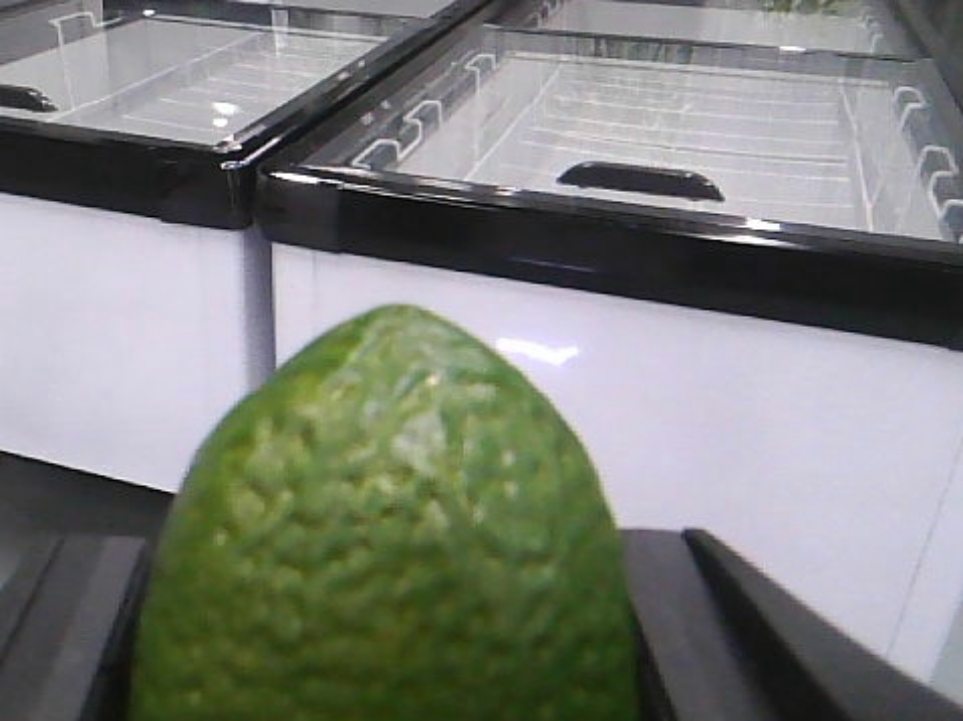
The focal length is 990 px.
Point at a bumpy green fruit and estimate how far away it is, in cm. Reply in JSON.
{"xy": [381, 599], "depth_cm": 9.0}
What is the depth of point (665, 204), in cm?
104.7
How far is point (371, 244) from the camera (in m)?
1.075
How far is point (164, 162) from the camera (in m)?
1.137
